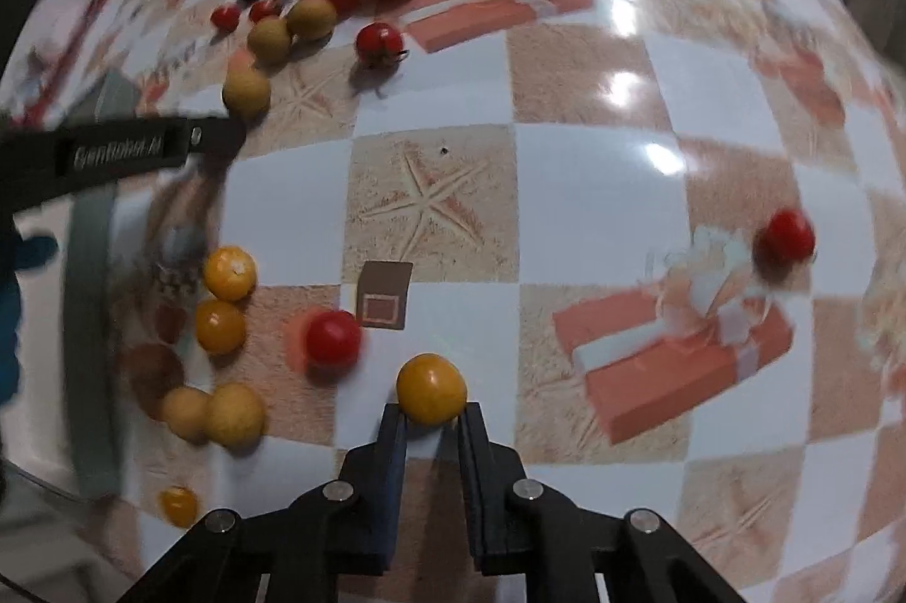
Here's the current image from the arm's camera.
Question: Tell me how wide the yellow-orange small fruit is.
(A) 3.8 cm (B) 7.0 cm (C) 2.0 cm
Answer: C

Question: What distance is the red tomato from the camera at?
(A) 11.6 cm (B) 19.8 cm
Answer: A

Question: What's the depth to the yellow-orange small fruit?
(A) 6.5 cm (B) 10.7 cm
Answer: B

